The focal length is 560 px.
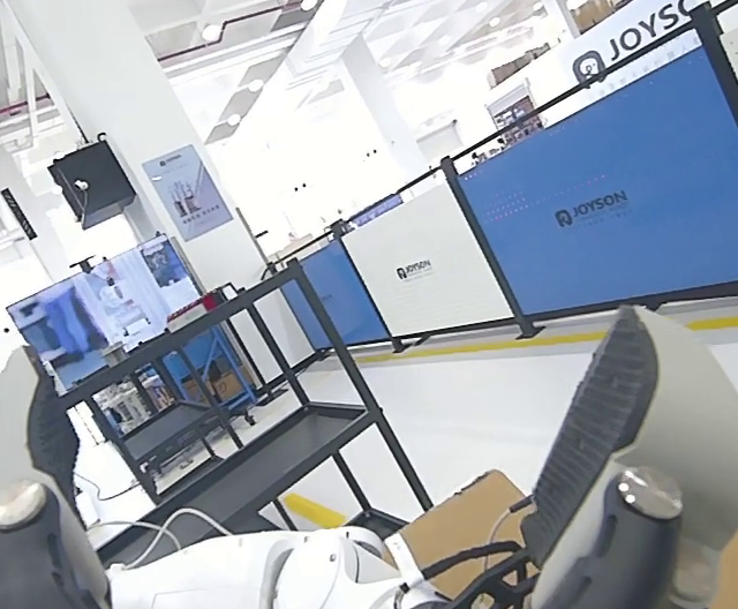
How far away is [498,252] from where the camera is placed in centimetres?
305.6

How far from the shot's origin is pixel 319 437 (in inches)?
45.76

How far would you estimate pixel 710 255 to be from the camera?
90.58 inches

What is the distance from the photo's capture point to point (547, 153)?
101.12 inches

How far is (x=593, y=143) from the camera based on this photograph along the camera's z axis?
2392mm

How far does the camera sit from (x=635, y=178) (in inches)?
92.20

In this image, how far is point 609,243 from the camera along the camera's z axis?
2.59 m

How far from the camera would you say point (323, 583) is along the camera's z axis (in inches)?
15.33

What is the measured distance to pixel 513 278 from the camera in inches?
121.17
